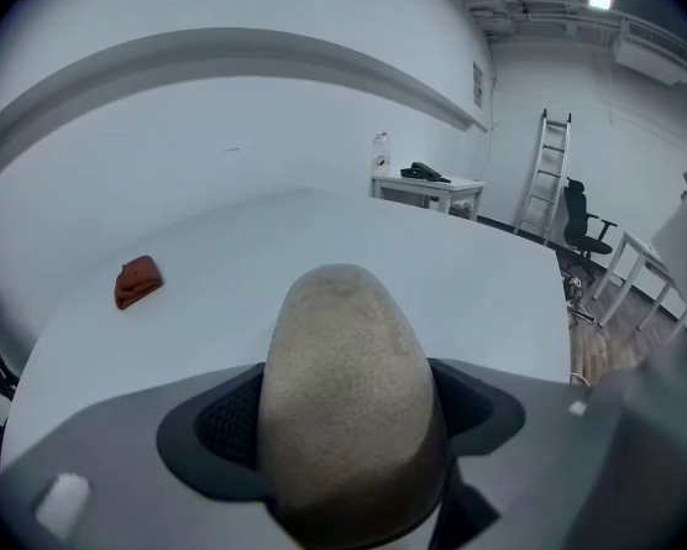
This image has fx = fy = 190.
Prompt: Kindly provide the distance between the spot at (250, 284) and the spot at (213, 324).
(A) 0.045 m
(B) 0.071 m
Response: B

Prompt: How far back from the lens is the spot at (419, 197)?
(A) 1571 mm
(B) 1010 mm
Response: A

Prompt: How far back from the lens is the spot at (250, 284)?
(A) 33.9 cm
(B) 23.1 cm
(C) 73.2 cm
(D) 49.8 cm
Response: B

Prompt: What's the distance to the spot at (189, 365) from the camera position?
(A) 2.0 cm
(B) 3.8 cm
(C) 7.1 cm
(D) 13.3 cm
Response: D

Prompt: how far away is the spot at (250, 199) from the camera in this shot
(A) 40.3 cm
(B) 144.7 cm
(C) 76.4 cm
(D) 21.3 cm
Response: C

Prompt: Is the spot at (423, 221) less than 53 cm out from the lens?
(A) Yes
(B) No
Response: A

